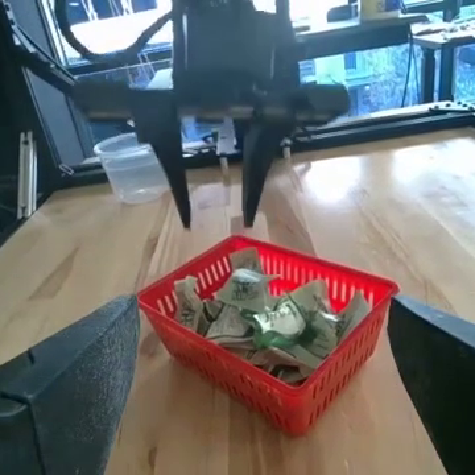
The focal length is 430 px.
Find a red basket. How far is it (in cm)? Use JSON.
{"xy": [290, 404], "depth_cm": 22.9}
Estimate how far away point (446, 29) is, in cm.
234.4
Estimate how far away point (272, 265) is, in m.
0.354
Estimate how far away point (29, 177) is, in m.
0.706
